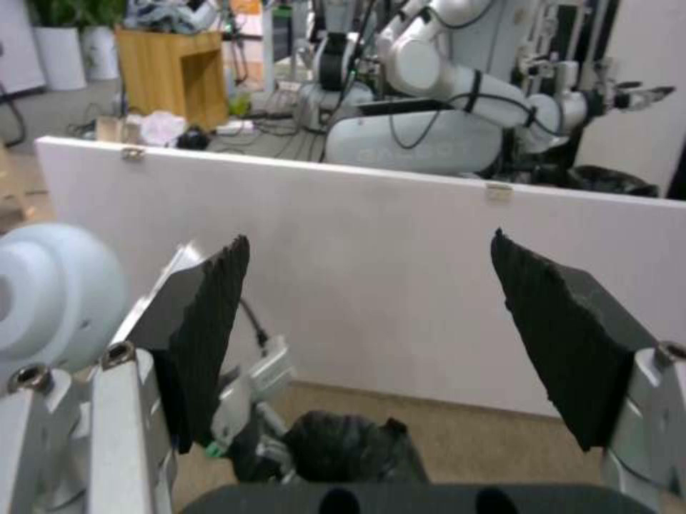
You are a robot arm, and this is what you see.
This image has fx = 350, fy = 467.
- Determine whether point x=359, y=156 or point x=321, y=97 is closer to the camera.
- Point x=359, y=156
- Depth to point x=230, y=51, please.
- 3.58 m
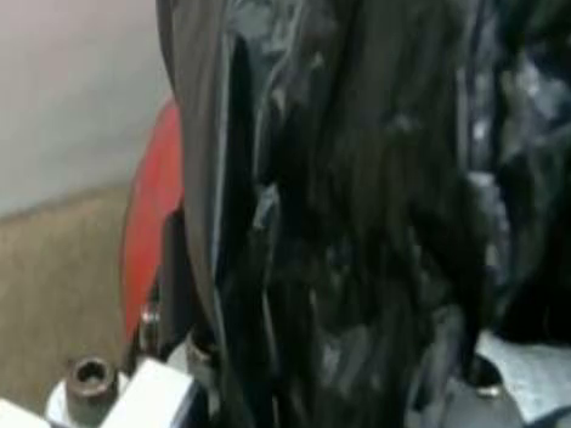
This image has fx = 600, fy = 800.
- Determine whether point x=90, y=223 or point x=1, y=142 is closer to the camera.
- Point x=1, y=142
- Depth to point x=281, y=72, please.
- 0.08 m
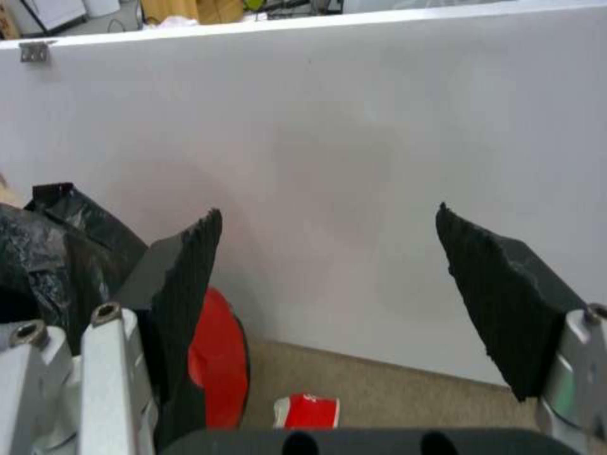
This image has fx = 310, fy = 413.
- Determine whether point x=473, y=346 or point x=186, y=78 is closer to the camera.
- Point x=186, y=78
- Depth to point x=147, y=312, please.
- 0.07 m
